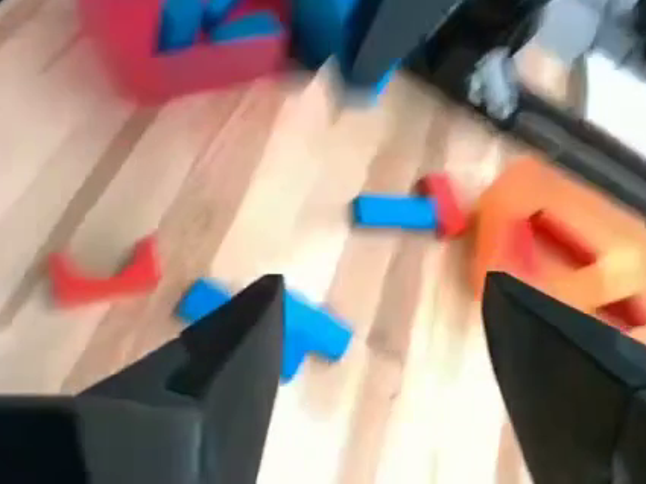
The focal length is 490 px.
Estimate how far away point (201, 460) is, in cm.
6.0
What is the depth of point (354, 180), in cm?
44.0
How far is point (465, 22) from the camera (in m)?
0.480
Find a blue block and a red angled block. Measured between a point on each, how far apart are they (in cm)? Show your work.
Blue block: at (380, 210), depth ~ 42.1 cm
Red angled block: at (435, 186), depth ~ 45.7 cm
Gap in the image plane ~ 5.9 cm
Depth gap = 45.7 - 42.1 = 3.6 cm
Straight-line distance = sqrt(gap in the image plane**2 + depth gap**2) = sqrt(5.9**2 + 3.6**2) = 6.9 cm
